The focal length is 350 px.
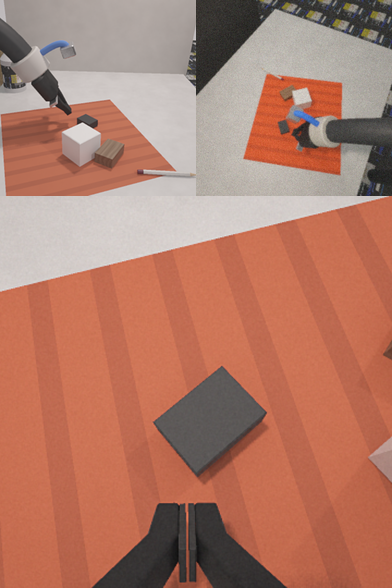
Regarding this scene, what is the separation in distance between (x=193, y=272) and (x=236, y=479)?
0.12 m

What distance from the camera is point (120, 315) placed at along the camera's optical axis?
0.664 ft

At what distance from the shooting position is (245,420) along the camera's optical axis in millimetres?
161

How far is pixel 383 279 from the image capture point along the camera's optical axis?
20.4 cm

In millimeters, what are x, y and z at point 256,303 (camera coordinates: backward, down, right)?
(-202, -51, 34)

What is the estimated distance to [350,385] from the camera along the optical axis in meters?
0.18

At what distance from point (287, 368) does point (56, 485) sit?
0.436ft

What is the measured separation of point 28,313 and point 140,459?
110 millimetres

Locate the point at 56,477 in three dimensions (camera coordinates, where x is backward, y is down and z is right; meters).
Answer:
(-0.175, 0.043, -0.070)

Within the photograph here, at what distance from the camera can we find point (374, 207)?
0.721 ft

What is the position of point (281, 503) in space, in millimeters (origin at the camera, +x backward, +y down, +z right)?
(-168, 53, 40)

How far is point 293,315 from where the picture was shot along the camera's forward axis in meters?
0.20

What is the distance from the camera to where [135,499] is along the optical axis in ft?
0.56

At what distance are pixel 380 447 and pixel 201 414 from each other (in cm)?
8.8

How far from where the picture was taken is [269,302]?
202 millimetres

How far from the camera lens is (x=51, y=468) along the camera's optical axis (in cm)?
17.6
